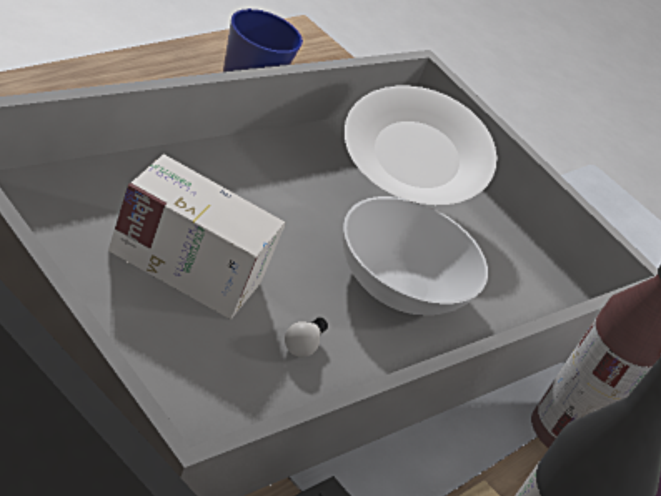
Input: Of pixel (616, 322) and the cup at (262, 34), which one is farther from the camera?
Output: The cup at (262, 34).
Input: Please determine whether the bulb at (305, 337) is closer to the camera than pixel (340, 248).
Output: Yes.
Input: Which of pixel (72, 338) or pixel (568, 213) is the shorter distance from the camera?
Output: Pixel (72, 338).
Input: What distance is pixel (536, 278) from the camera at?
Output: 124.1cm.
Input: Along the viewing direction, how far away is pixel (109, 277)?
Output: 102.6cm.
